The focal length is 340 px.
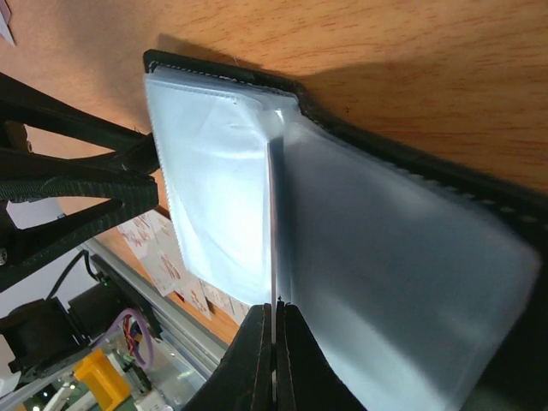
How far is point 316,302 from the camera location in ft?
0.391

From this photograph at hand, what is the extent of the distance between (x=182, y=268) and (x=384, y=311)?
16.7 cm

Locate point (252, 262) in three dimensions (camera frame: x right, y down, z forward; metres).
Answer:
(-0.008, 0.023, 0.132)

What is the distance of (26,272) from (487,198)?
0.541 feet

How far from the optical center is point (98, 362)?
2.900 feet

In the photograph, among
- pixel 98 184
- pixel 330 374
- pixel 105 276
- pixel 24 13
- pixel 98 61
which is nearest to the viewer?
pixel 330 374

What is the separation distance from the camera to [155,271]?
0.308 meters

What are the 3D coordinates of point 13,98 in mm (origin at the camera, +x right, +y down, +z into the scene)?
(-107, -44, 139)

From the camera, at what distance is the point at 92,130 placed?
0.506 feet

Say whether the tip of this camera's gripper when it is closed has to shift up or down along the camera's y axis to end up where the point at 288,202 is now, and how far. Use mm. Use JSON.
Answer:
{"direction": "up", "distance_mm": 34}

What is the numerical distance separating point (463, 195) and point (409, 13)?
0.039 meters

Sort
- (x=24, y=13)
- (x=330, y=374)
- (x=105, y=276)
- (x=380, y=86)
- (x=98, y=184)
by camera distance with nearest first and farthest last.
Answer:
(x=330, y=374)
(x=380, y=86)
(x=98, y=184)
(x=24, y=13)
(x=105, y=276)

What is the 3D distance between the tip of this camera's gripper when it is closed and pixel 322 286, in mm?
25

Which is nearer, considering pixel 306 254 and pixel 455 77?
pixel 455 77

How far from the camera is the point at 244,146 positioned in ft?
0.359

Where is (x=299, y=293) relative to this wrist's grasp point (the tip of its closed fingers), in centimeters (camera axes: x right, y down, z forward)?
(1.0, -0.1, 2.9)

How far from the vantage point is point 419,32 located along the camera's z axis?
0.067 m

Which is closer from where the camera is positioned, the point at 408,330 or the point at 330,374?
the point at 330,374

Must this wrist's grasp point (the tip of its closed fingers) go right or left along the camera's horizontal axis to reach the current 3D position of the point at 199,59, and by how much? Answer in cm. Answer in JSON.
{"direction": "left", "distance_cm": 2.6}

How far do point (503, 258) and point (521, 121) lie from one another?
2.7cm

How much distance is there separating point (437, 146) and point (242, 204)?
6.9 centimetres

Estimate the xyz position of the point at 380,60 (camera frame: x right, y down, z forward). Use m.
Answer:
(0.024, -0.032, 0.075)

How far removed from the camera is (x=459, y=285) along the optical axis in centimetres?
7.7

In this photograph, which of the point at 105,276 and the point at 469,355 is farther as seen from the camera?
the point at 105,276

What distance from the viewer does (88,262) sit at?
0.530 meters

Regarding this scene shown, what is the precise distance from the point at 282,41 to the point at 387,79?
0.033m

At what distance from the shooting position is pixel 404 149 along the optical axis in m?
0.080
